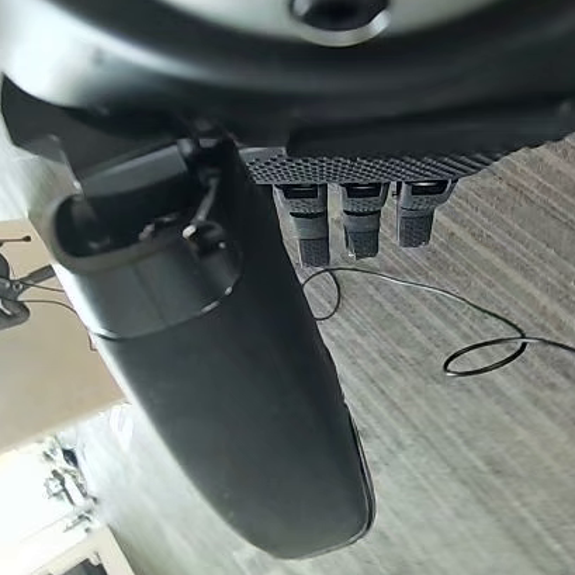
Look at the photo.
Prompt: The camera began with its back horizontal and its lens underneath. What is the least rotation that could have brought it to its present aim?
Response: Roughly 46°.

